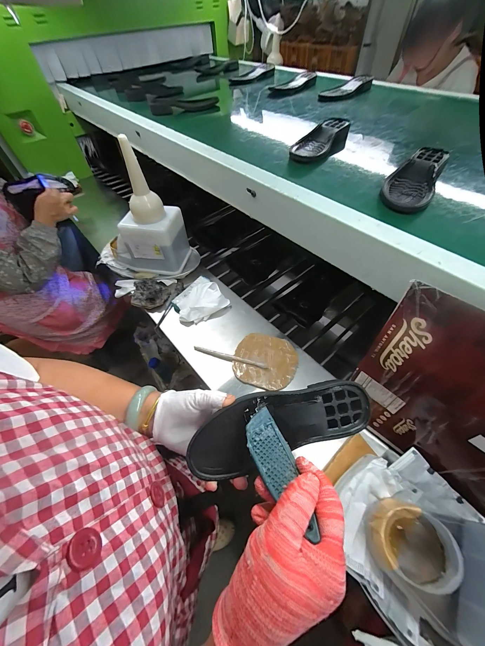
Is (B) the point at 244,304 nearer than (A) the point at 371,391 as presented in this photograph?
No

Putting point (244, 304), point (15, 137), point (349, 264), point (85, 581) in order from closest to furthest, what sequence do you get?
point (85, 581), point (349, 264), point (244, 304), point (15, 137)

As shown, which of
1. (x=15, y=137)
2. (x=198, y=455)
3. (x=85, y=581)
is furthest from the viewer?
(x=15, y=137)

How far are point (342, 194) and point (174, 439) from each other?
1.572 ft

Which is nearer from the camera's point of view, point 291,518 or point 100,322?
point 291,518

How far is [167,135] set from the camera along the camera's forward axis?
0.59 meters

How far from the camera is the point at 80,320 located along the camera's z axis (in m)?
1.06

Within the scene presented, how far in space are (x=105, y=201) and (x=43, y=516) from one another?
61.68 inches

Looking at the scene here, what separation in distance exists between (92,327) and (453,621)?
1340 millimetres

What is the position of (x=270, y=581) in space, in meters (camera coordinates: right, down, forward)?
(0.018, 0.170, 0.159)

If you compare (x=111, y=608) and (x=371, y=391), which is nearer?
(x=111, y=608)

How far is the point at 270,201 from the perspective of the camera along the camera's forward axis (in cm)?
46.1

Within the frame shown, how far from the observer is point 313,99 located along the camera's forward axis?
0.86 m

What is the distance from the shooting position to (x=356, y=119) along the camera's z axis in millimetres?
657

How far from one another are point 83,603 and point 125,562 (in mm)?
30

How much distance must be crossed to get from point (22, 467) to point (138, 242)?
24.78 inches

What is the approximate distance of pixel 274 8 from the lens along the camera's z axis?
1.44 meters

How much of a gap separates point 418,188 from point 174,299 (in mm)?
600

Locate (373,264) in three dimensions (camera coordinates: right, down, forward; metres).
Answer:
(0.201, -0.090, 0.372)

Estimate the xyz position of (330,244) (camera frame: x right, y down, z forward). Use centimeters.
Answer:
(15.0, -13.5, 41.5)

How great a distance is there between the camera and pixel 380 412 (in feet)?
1.47

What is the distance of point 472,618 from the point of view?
0.28 m

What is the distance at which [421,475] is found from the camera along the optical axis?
16.08 inches
